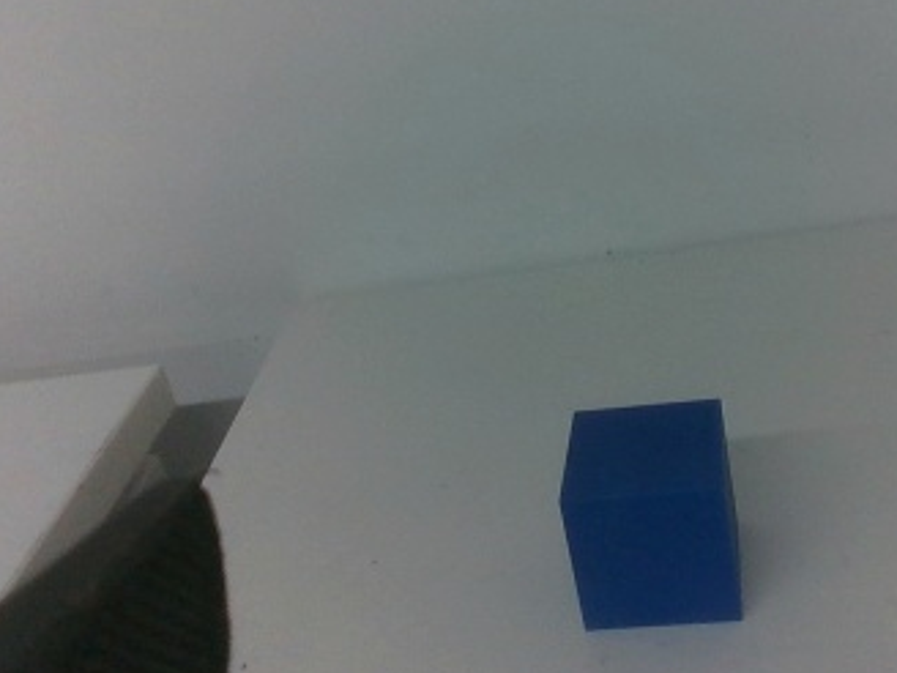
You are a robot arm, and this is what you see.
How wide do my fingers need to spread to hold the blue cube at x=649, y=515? roughly 52 millimeters
